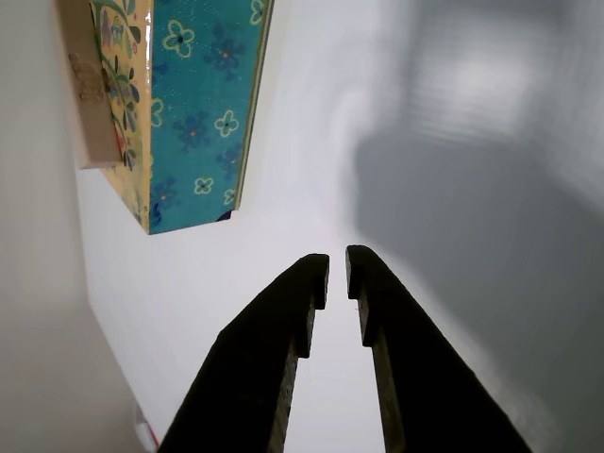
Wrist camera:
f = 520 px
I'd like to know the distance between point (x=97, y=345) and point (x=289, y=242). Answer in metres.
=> 0.562 m
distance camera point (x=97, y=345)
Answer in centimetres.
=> 64.6 cm
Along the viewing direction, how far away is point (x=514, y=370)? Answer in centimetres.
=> 14.5 cm
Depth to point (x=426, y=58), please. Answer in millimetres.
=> 147 mm
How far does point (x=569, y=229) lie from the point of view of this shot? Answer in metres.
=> 0.126 m
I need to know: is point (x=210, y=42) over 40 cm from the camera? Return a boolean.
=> false
